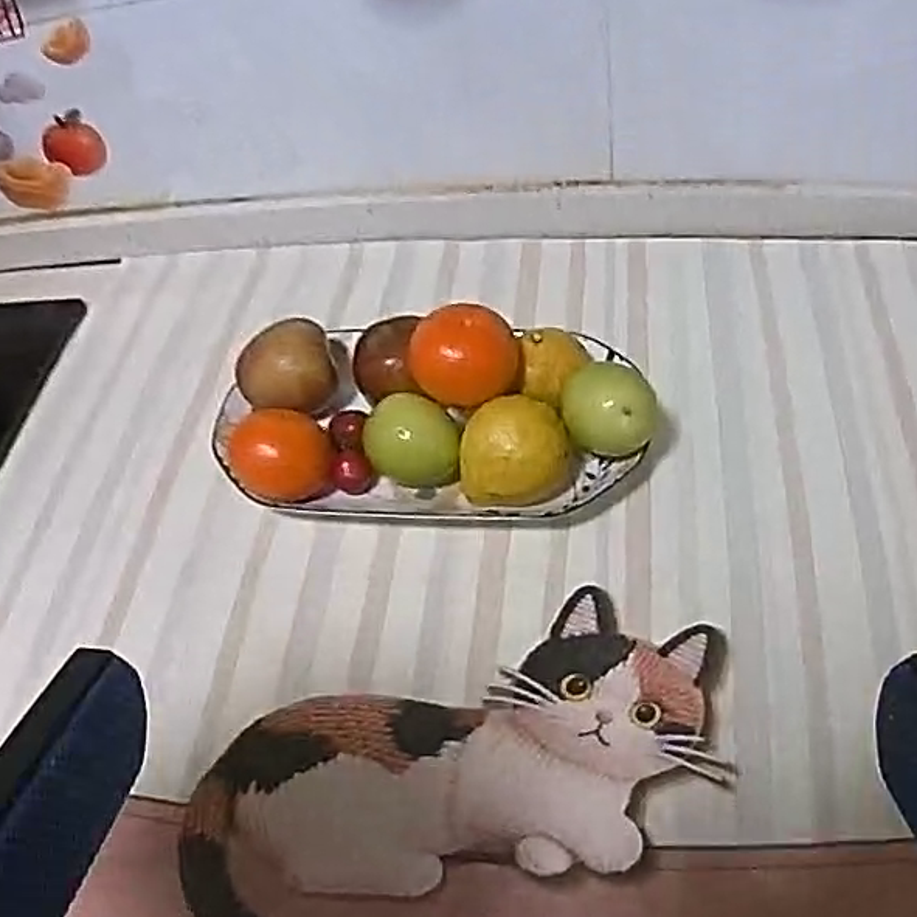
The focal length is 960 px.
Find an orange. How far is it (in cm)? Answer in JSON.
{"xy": [466, 357], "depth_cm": 55.2}
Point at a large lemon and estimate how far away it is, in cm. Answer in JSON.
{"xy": [517, 455], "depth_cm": 53.5}
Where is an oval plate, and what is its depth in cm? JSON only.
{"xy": [388, 505], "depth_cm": 57.6}
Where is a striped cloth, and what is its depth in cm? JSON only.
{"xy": [888, 469], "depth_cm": 57.2}
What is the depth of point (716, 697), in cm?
47.6
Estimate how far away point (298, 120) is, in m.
0.723
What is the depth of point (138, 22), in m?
0.661
